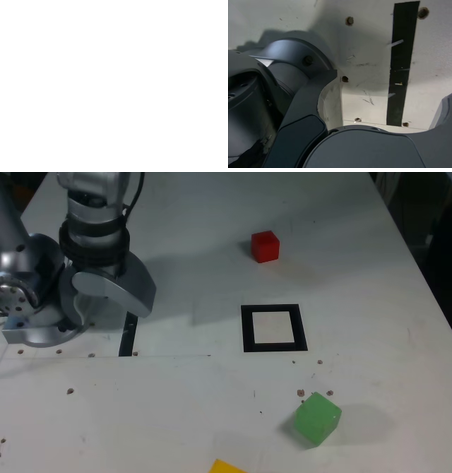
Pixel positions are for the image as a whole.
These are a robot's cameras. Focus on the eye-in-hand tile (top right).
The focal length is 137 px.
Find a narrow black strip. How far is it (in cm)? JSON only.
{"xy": [401, 62], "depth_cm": 14.6}
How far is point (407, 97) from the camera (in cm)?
16.5
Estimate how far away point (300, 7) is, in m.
0.143
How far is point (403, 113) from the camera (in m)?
0.179
